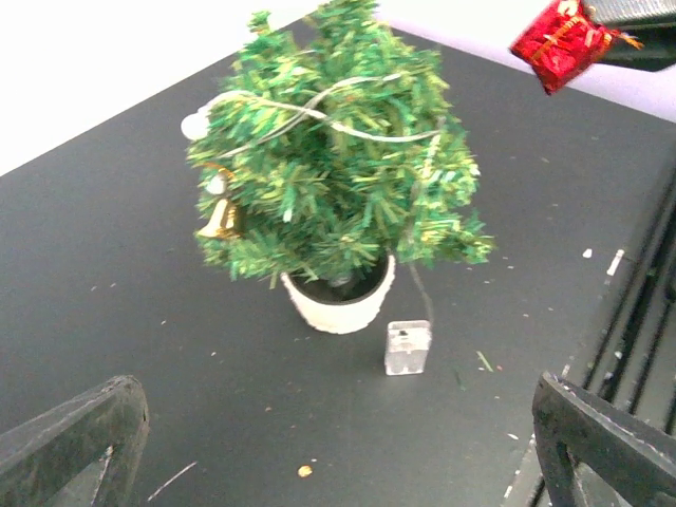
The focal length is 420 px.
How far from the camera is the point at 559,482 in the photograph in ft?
0.27

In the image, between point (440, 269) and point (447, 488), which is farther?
point (440, 269)

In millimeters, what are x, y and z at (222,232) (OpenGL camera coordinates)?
(-78, 16, -278)

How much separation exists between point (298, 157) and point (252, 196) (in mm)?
38

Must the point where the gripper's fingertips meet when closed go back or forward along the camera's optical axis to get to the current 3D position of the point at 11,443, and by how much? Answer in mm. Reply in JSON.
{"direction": "back", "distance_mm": 33}

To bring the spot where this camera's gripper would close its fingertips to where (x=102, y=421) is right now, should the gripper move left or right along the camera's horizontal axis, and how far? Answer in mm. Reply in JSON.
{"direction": "left", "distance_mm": 45}

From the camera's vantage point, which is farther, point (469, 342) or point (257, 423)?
point (469, 342)

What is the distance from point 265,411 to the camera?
14.43 inches

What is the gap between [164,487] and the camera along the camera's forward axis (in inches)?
12.96

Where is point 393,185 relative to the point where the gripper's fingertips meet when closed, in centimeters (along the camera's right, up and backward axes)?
(3.0, 7.3, -13.7)

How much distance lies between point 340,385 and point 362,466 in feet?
0.23

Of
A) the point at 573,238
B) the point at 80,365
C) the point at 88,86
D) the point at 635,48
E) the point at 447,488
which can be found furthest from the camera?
the point at 88,86

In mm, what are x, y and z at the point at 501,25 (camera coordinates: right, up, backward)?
(301, 430, -763)

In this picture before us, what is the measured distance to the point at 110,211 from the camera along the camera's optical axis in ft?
1.69

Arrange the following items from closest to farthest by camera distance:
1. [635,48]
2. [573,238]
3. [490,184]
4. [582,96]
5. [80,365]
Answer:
[635,48], [80,365], [573,238], [490,184], [582,96]

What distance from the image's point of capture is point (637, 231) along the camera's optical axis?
49.5 centimetres

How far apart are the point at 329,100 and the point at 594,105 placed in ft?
2.05

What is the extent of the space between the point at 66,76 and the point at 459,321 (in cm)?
61.1

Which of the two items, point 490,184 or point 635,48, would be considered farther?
point 490,184

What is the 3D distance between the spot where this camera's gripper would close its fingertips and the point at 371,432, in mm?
286

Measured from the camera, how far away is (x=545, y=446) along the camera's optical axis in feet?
0.29

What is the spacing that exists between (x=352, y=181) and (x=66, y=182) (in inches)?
19.44

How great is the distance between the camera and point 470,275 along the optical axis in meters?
0.46

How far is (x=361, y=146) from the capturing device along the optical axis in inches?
8.56

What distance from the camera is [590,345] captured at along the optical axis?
40.7 centimetres

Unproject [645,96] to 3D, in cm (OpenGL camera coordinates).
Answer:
(51.7, 27.1, -69.1)

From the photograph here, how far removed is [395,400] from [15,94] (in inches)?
23.73
